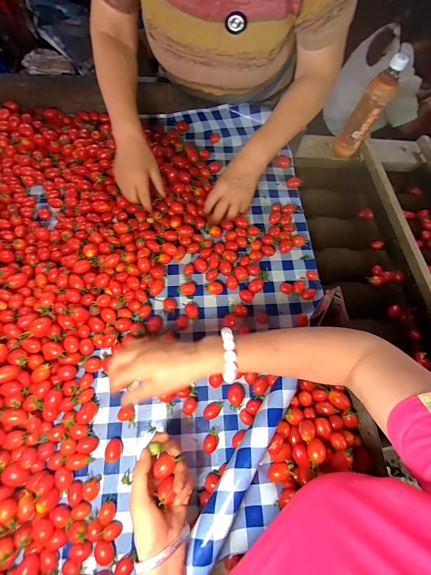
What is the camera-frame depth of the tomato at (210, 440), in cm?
44.1
